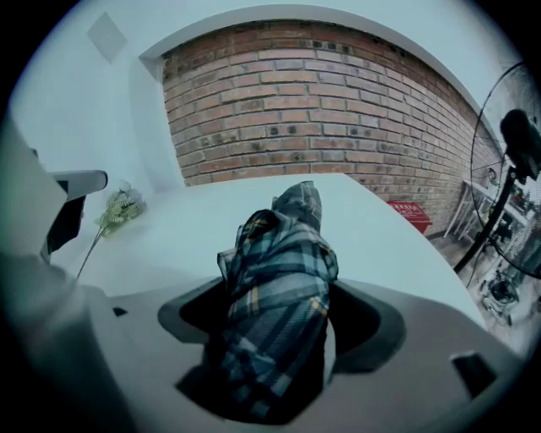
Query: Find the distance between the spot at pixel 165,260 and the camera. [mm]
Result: Depth: 142 mm.
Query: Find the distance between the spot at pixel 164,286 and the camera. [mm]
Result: Depth: 109 mm.
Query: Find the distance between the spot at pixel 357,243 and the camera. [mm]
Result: Depth: 142 mm.
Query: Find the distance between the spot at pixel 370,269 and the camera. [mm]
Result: Depth: 110 mm.
